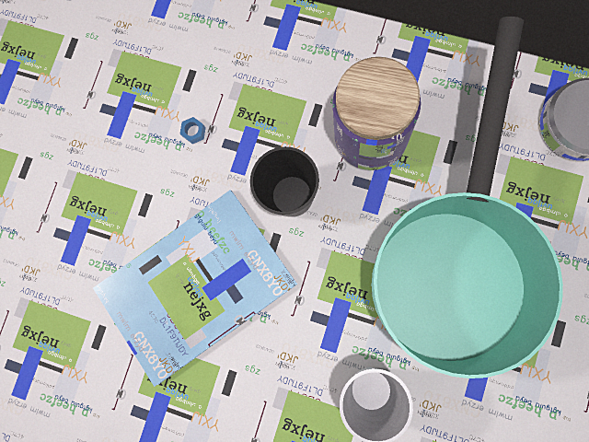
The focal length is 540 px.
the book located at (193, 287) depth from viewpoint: 60.3 centimetres.
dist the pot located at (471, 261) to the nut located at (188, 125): 35.9 centimetres.
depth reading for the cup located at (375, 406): 57.3 centimetres.
